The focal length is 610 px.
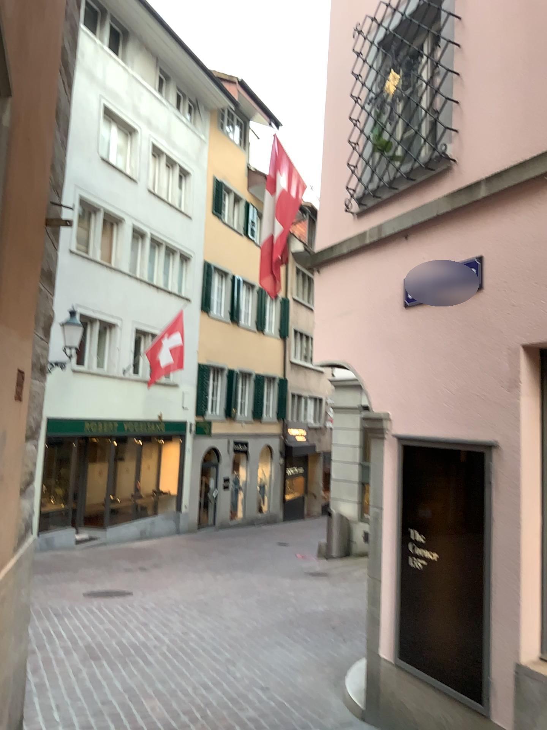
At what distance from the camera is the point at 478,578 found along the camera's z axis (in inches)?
142

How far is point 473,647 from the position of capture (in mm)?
3629

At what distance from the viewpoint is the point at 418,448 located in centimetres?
420

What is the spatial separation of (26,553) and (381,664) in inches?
108

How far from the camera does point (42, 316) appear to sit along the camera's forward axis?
285 centimetres

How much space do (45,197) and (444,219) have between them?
2.67m

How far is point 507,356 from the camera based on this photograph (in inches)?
141

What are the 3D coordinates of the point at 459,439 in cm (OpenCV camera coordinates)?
(116, 48, 385)

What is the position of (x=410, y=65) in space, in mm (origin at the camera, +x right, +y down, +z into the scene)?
(1013, -2220, 4562)

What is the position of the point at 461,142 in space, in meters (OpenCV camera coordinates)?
(1.24, -1.47, 4.07)

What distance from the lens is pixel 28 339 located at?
283 centimetres

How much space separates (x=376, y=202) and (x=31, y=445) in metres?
3.16

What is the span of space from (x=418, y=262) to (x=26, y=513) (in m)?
3.02

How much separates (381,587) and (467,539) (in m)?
1.02

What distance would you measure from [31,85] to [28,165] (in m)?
0.31

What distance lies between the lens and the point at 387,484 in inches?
178

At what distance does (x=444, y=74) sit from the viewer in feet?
14.0

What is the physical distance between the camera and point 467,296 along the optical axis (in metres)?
3.90
